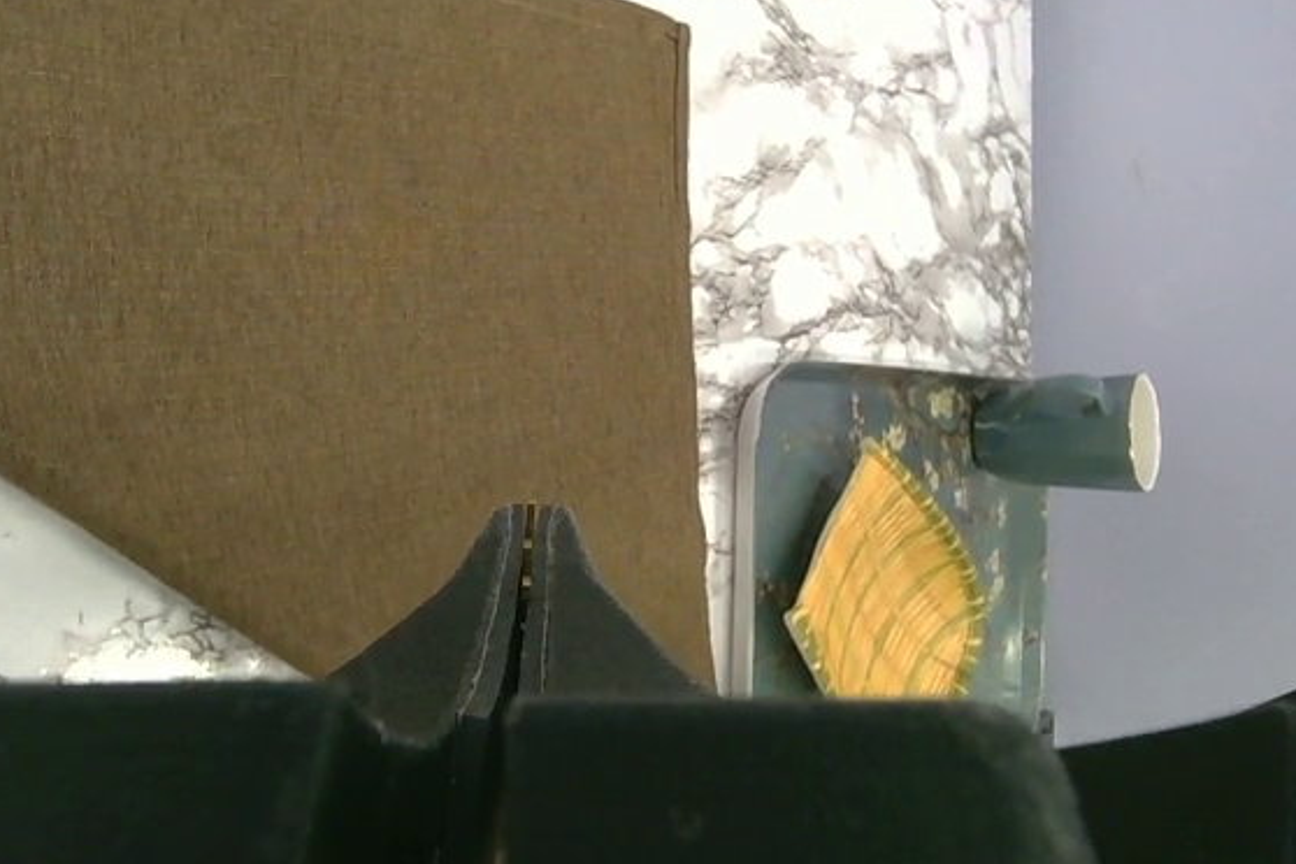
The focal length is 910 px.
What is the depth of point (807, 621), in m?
0.475
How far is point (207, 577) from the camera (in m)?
0.283
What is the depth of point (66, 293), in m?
0.255
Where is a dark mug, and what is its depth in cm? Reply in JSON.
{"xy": [1081, 433], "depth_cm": 62.3}
